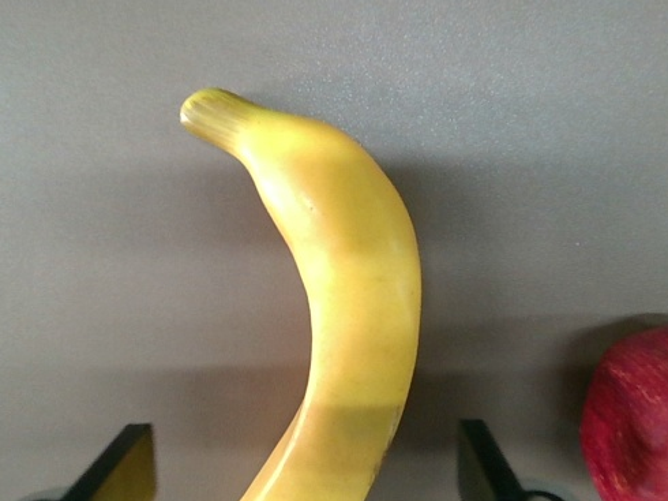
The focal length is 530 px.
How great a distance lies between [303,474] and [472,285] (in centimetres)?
8.3

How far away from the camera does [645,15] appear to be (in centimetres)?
15.9

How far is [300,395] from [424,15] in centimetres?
13.9

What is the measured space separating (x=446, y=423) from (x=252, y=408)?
7.2 centimetres

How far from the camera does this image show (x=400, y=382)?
0.160 metres

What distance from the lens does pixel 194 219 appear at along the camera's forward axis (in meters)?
0.187

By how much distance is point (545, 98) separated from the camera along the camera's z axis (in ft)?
0.548

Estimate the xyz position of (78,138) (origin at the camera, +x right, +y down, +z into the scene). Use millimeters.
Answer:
(-90, -39, 185)

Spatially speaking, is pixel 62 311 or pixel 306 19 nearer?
pixel 306 19

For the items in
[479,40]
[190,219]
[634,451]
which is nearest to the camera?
[634,451]

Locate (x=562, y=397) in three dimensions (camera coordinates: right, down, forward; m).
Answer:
(0.082, 0.053, 0.188)

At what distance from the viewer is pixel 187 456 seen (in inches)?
8.13

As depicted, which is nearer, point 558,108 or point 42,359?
point 558,108

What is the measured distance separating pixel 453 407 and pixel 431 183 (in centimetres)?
8.2

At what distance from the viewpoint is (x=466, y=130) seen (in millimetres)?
172

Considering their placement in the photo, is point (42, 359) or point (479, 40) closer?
point (479, 40)

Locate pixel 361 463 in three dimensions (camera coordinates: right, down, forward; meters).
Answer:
(0.009, 0.065, 0.162)

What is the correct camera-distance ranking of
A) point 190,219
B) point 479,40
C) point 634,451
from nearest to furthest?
point 634,451 < point 479,40 < point 190,219

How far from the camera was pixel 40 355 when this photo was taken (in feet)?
0.668

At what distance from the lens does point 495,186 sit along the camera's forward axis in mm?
175

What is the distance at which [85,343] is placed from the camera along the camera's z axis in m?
0.201
